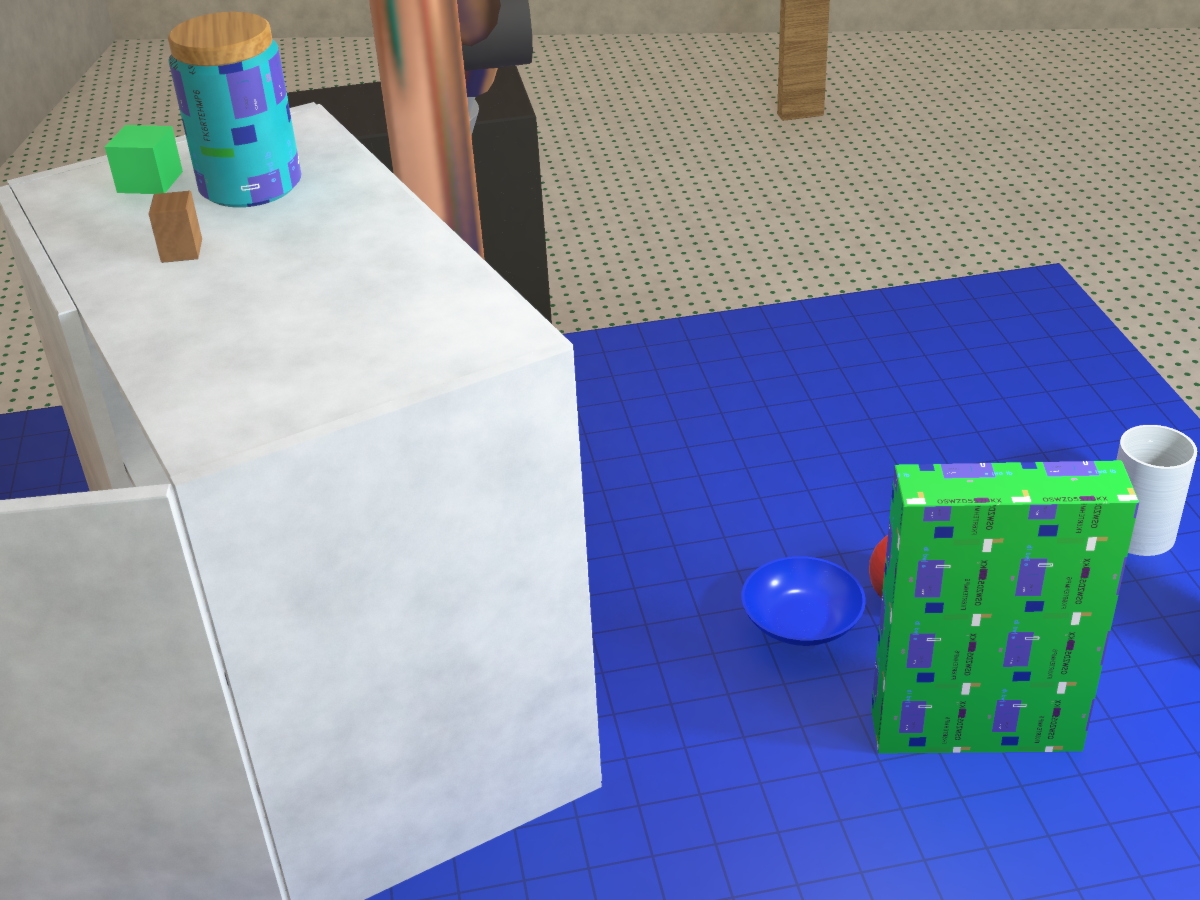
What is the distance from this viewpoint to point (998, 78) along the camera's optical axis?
14.373ft

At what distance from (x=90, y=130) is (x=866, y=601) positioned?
3579 mm

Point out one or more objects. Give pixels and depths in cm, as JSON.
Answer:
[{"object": "mug", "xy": [1157, 483], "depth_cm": 145.0}, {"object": "jar", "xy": [234, 108], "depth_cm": 115.6}]

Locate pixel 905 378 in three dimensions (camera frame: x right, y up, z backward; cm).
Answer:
(36.9, 8.6, -177.7)

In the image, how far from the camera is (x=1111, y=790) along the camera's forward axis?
126.9 cm

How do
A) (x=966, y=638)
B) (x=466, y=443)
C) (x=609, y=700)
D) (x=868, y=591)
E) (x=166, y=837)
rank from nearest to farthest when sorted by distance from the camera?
(x=466, y=443), (x=166, y=837), (x=966, y=638), (x=609, y=700), (x=868, y=591)

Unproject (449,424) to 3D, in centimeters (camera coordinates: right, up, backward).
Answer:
(-10.2, 1.7, -100.0)

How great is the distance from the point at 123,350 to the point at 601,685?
0.57 m

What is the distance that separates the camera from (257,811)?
1.09 metres

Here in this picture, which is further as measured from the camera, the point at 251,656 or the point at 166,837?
the point at 166,837

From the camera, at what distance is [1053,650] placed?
1.23 meters

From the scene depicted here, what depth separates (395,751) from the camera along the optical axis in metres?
1.14

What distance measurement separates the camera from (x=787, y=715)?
1.35 m

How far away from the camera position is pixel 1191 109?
163.52 inches

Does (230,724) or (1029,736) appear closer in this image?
(230,724)

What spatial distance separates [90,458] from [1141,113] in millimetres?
3597

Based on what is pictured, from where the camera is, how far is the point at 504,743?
120.1cm

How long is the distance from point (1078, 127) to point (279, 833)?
356.7cm
